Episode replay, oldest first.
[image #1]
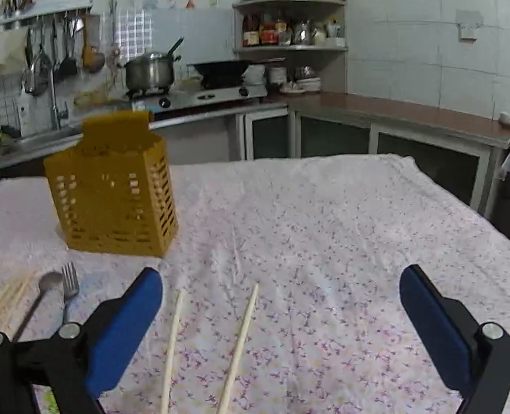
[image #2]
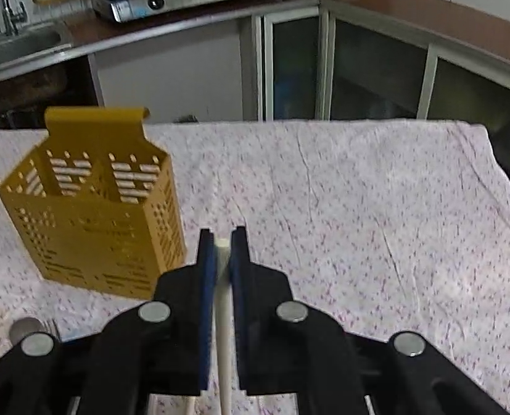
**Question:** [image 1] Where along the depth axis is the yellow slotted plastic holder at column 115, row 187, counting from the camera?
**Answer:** About 0.320 m

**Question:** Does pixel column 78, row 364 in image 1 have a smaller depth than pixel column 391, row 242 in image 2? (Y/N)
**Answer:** Y

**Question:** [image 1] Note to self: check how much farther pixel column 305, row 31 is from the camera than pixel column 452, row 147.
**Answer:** About 0.758 m

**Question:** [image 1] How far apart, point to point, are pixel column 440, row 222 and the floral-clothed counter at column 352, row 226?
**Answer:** About 0.125 m

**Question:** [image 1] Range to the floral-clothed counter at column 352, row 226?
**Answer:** About 0.378 m

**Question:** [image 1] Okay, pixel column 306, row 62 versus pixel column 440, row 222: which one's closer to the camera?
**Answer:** Pixel column 440, row 222

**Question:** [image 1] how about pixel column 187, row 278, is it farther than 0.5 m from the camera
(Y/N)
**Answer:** N

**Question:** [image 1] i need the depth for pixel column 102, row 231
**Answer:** About 0.346 m

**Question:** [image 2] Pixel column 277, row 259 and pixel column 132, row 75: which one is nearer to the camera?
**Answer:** Pixel column 277, row 259

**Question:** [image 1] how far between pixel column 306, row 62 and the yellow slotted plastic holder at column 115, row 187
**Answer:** About 1.984 m

